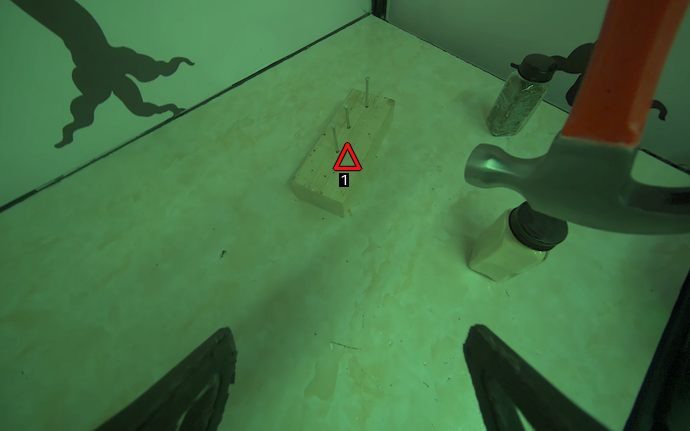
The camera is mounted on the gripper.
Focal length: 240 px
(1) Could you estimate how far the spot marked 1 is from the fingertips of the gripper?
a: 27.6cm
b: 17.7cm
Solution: a
